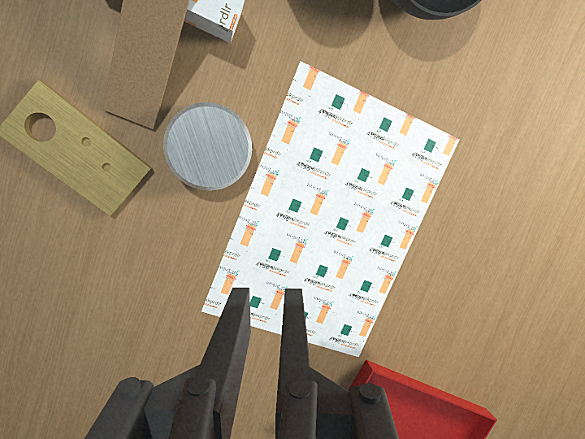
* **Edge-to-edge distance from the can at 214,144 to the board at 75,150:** 20 mm
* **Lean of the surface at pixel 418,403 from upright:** 90°
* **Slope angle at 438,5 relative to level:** 50°
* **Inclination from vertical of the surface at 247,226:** 90°
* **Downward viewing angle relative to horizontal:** 73°
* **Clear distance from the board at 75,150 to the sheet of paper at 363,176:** 102 mm
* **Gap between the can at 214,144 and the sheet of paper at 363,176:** 15 mm
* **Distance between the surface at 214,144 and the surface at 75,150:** 134 mm
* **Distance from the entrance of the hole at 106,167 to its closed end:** 4 mm
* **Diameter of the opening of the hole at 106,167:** 8 mm
